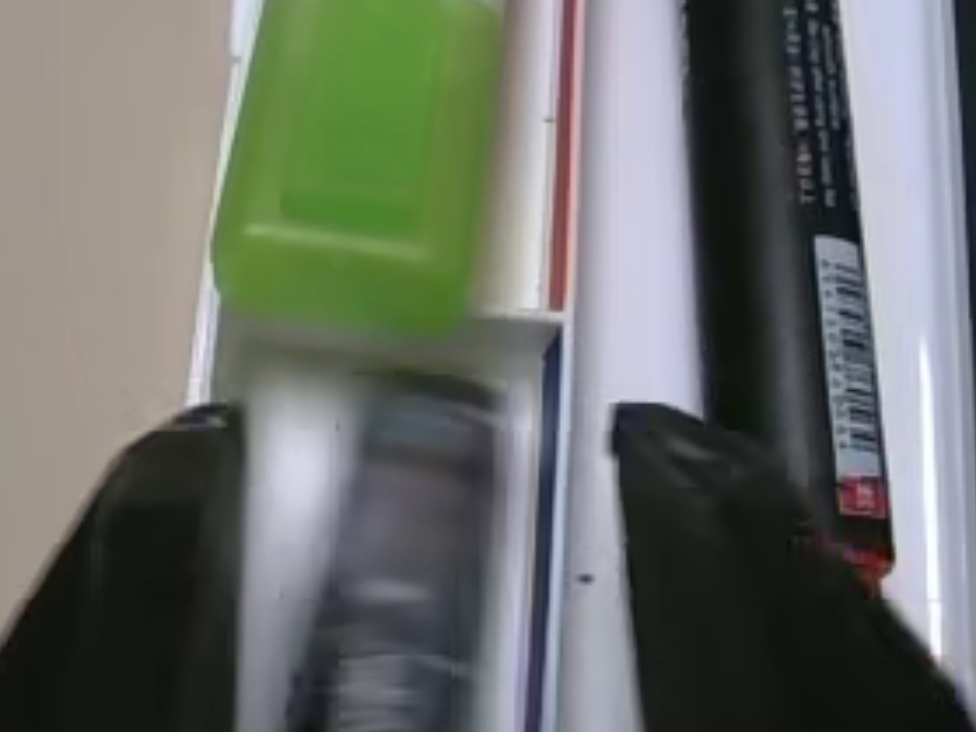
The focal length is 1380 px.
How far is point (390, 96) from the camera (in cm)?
13.8
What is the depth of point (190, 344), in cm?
15.8
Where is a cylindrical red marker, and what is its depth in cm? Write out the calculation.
Location: (785, 337)
Endpoints: (686, 116), (843, 99)
Size in the image = √((843 − 686)² + (116 − 99)²) = 158 px
Physical size ≈ 1.7 cm
Distance from the camera = focal length × physical size ÷ size in the image = 1380 × 1.7 ÷ 158 = 14.8 cm
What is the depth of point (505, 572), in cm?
14.7
